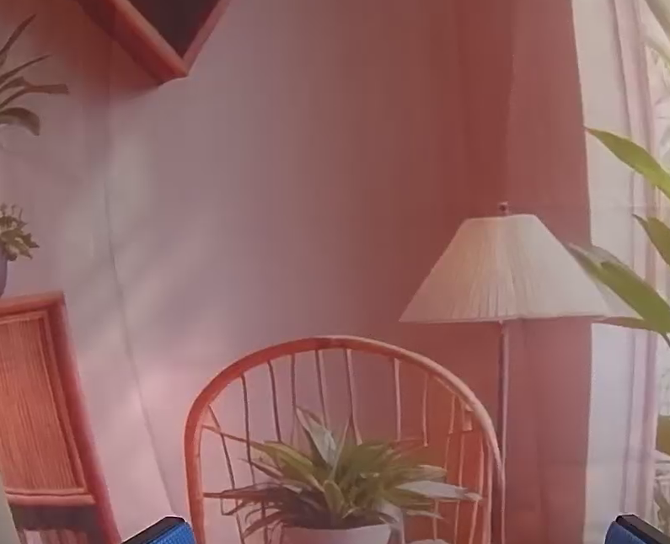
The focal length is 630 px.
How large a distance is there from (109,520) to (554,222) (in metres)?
0.719

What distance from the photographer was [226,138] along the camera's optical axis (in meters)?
0.734

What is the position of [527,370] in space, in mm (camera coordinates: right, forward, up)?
(229, 719, -115)

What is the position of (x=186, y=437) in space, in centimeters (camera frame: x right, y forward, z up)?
(-19.6, 78.6, -21.0)

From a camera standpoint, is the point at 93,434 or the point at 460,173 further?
the point at 93,434

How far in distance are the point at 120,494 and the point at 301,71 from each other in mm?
606

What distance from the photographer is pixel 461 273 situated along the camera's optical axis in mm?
713

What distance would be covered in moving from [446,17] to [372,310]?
356 mm

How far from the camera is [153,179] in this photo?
75.3cm

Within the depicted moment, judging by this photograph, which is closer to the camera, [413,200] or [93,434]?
[413,200]

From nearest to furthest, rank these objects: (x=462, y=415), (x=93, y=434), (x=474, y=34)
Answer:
(x=474, y=34)
(x=462, y=415)
(x=93, y=434)

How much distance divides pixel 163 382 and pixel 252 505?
0.653ft

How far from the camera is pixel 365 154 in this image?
71.4 centimetres

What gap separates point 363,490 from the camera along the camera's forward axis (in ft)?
2.504

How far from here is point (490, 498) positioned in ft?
2.460

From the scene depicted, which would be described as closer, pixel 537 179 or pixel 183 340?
pixel 537 179

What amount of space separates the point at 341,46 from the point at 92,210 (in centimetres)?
36.6

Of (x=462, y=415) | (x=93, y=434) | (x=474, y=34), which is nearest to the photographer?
(x=474, y=34)

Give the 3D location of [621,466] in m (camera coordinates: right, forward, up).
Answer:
(0.367, 0.720, -0.244)

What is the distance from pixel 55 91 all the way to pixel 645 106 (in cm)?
73.6

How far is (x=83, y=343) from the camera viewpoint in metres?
0.787

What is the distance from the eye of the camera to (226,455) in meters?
0.781

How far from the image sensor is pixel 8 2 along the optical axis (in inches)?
29.89
